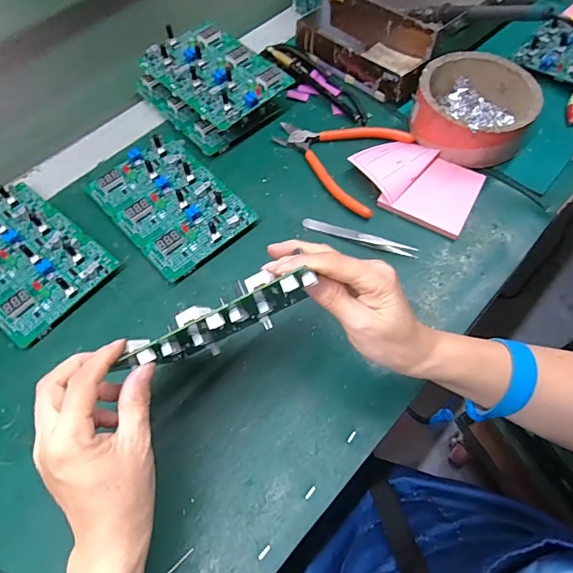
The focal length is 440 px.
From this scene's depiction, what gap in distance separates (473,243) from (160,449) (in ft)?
1.105

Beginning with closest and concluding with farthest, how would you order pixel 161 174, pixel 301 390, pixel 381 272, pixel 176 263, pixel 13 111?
pixel 381 272
pixel 301 390
pixel 176 263
pixel 161 174
pixel 13 111

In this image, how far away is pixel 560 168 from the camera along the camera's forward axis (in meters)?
0.465

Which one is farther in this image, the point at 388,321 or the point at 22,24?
the point at 22,24

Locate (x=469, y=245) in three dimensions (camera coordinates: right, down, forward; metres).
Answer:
(0.180, -0.040, 0.427)

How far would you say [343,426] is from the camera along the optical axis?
34.9 centimetres

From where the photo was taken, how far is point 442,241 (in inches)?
17.00

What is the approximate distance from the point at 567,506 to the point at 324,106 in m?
0.832

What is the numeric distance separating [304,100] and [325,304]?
1.082 feet

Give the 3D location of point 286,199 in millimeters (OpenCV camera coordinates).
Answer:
(0, -90, 458)

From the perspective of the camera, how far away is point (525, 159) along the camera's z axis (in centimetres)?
46.8

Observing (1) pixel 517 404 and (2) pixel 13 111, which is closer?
(1) pixel 517 404

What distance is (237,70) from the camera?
0.491 m

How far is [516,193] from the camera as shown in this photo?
453mm

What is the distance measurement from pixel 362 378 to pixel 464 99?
34.6 cm

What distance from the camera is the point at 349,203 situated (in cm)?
44.4

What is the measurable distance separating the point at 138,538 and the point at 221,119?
376 millimetres

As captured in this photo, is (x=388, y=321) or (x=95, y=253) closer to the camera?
(x=388, y=321)

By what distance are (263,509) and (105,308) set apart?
220 mm

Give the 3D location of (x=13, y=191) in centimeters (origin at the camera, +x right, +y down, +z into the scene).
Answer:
(-26.6, -9.3, 44.3)

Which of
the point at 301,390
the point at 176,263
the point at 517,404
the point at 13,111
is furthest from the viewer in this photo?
the point at 13,111

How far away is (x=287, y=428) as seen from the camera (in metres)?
0.350

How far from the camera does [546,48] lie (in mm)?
530
